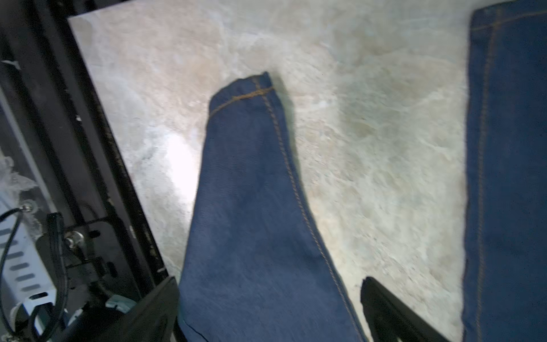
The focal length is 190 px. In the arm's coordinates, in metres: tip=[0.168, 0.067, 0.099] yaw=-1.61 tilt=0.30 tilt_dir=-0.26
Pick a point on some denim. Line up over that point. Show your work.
Denim: at (261, 286)
Where the gripper would land: (260, 214)
Gap right in the image ≈ 0.000 m
Gap up in the image ≈ -0.076 m
Image right, in the arm's axes = (cos(yaw), sin(yaw)) = (cos(-1.61), sin(-1.61)) = (-0.039, -0.999)
Image up, in the arm's axes = (-sin(yaw), cos(yaw)) = (0.999, -0.039)
Move = gap right · image right + gap up · image up = 0.000 · (-0.039, -0.999) + (-0.076) · (0.999, -0.039) = (-0.076, 0.003) m
New position = tip + move = (0.168, 0.067) + (-0.076, 0.003) = (0.092, 0.070) m
Length of the move = √((-0.076)² + 0.003²) = 0.076 m
Lined up before moving (within 0.02 m)? 0.076 ≥ 0.02, so no
